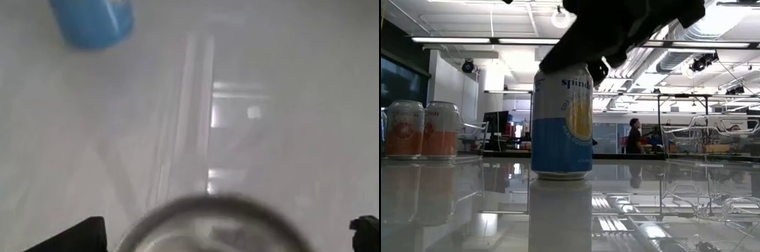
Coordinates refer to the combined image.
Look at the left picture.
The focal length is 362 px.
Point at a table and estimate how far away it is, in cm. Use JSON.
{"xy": [338, 135], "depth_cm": 26.2}
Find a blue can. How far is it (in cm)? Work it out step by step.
Position in the image: (86, 8)
Edges: (51, 8), (131, 8)
Apparent size = 131 − 51 = 80 px
True size ≈ 6.6 cm
Depth = focal length × true size ÷ apparent size = 362 × 6.6 ÷ 80 = 29.9 cm
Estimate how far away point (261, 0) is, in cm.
35.8
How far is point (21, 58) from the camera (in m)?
0.33
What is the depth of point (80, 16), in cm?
28.7
